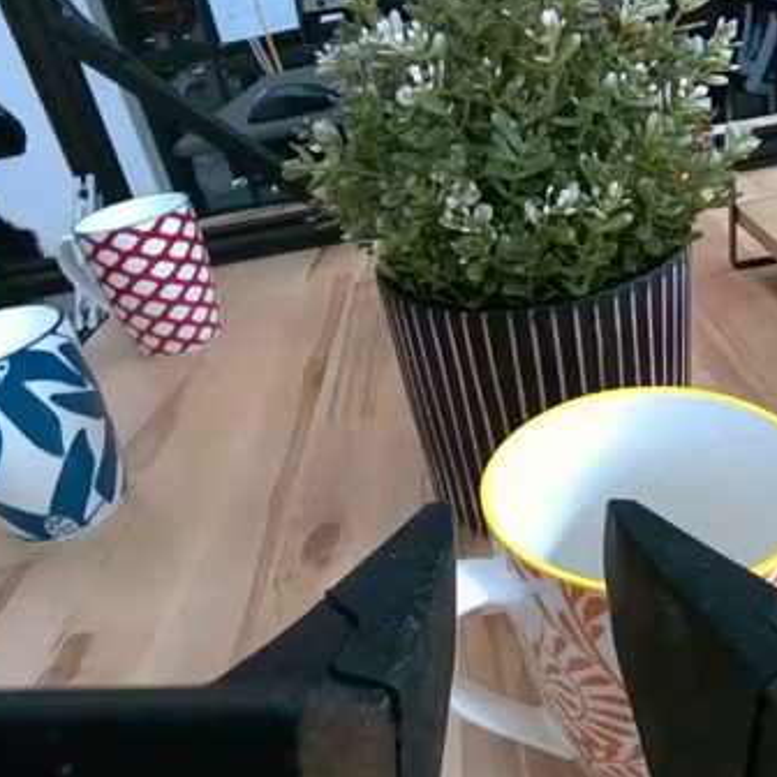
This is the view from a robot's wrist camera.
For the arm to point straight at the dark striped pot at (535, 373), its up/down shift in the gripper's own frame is 0.031 m down.
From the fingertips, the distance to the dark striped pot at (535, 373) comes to 0.170 m.
